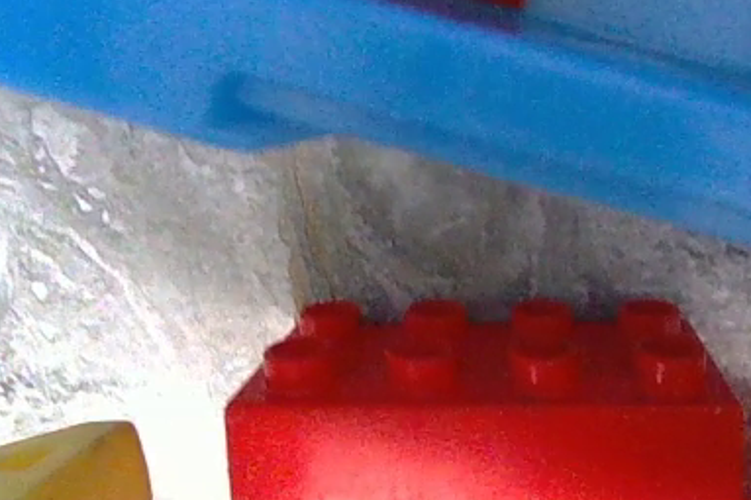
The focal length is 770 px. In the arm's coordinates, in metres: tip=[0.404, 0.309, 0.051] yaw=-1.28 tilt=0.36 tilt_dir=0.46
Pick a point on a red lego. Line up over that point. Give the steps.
Red lego: pixel (485, 451)
Where the gripper would land: (495, 454)
Offset right in the image ≈ -0.002 m
Offset up in the image ≈ 0.001 m
Image right, in the arm's axes = (cos(yaw), sin(yaw)) = (cos(-1.28), sin(-1.28)) = (0.287, -0.958)
Image up, in the arm's axes = (-sin(yaw), cos(yaw)) = (0.958, 0.287)
Move = offset right * image right + offset up * image up = -0.002 * (0.287, -0.958) + 0.001 * (0.958, 0.287) = (0.000, 0.002) m
Goal = tip + move = (0.404, 0.309) + (0.000, 0.002) = (0.404, 0.311) m
Length of the move = sqrt(0.000^2 + 0.002^2) = 0.002 m
Already lined up (within 0.02 m)? 0.002 < 0.02, so yes
